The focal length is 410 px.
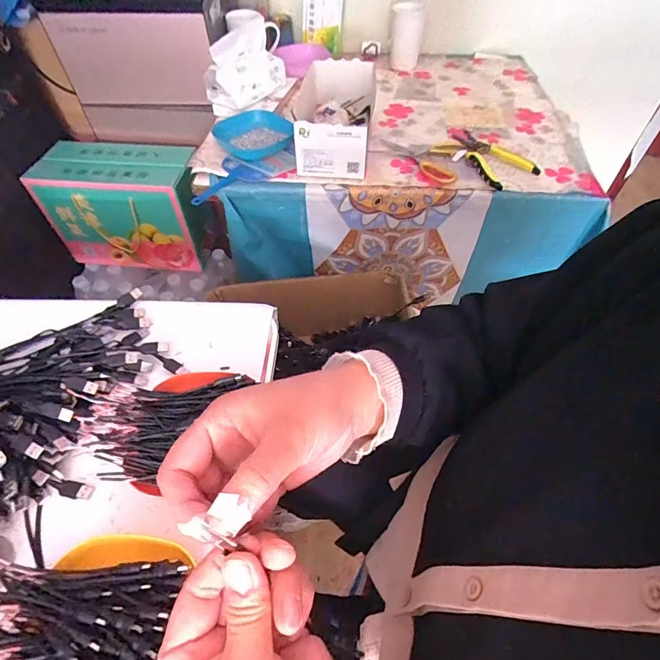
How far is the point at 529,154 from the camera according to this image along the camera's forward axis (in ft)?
2.44

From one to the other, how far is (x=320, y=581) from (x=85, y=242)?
89.3 centimetres

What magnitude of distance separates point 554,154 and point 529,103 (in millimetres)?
210

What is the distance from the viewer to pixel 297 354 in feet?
2.74

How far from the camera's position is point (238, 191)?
0.70m

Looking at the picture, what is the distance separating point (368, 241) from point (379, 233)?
0.089 ft

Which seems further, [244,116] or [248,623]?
[244,116]

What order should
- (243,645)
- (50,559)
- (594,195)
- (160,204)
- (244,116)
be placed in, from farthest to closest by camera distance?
(160,204) → (244,116) → (594,195) → (50,559) → (243,645)

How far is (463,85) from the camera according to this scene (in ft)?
3.02

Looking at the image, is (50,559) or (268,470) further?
(50,559)

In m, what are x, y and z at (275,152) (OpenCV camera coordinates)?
(-0.099, -0.325, 0.736)

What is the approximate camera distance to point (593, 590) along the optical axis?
18.9 cm

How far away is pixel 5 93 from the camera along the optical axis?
2.511 ft

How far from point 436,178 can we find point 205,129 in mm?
514

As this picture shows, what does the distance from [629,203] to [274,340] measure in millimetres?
1534

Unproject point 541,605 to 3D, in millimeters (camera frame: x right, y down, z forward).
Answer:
(105, 137, 204)

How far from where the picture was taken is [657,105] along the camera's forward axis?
1.29 metres

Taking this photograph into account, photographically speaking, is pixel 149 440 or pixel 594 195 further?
pixel 594 195

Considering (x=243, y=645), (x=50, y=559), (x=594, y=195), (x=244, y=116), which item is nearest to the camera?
(x=243, y=645)

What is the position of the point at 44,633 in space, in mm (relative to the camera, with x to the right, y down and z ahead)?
(-216, 230, 314)

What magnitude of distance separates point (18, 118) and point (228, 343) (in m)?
0.70

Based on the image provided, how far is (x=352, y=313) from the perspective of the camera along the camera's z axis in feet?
3.05

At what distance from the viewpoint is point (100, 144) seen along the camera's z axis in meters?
0.90
